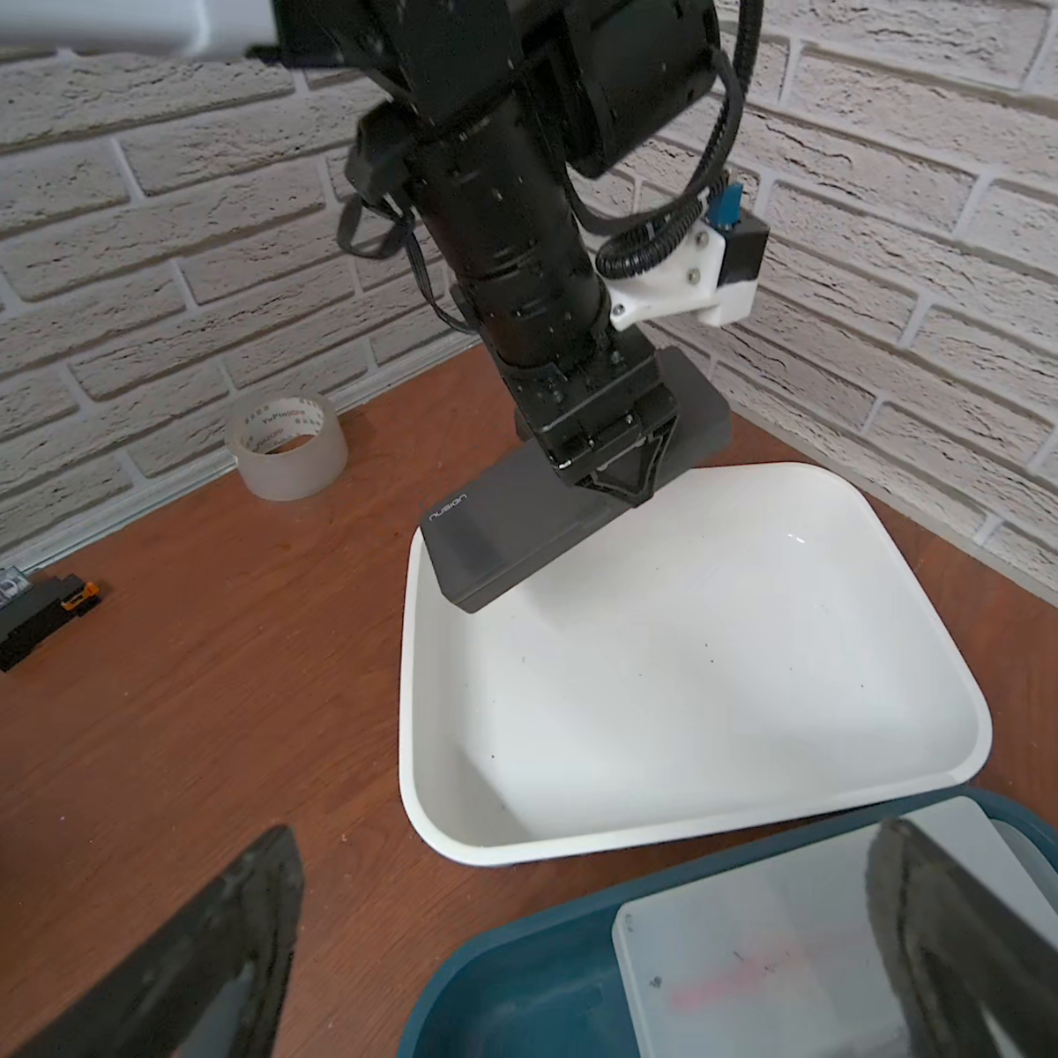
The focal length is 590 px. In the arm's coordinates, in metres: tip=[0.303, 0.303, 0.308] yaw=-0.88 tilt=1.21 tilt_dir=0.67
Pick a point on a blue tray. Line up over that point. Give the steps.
Blue tray: pixel (529, 994)
Where the gripper would land: (562, 1034)
Gap right in the picture ≈ -0.018 m
Gap up in the picture ≈ 0.015 m
Picture right, in the arm's axes = (cos(yaw), sin(yaw)) = (cos(-0.88), sin(-0.88)) = (0.637, -0.771)
Picture up, in the arm's axes = (-sin(yaw), cos(yaw)) = (0.771, 0.637)
Move = gap right × picture right + gap up × picture up = -0.018 × (0.637, -0.771) + 0.015 × (0.771, 0.637) = (0.000, 0.023) m
Goal = tip + move = (0.303, 0.303) + (0.000, 0.023) = (0.303, 0.326) m
Distance to move = √(0.000² + 0.023²) = 0.023 m
Lined up already (within 0.02 m)? 0.023 ≥ 0.02, so no
